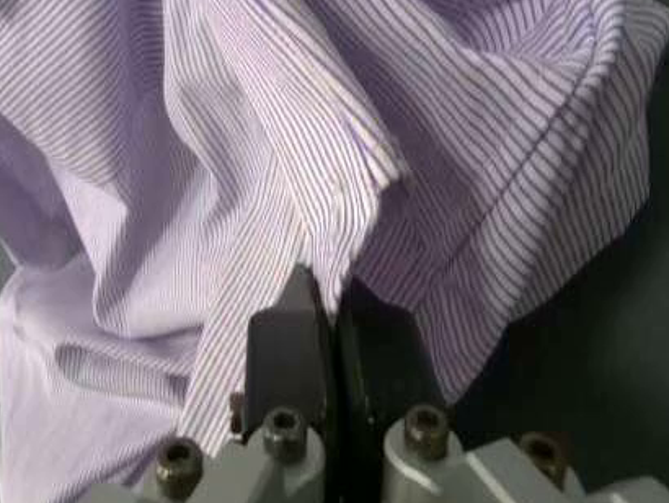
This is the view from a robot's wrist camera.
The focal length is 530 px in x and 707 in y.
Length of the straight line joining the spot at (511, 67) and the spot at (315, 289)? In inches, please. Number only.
2.9

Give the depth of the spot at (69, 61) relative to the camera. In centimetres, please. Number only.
20.4

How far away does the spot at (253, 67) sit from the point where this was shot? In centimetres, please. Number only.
15.4

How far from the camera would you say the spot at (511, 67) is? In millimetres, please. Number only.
161

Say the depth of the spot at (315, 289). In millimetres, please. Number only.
141

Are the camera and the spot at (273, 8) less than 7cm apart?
no

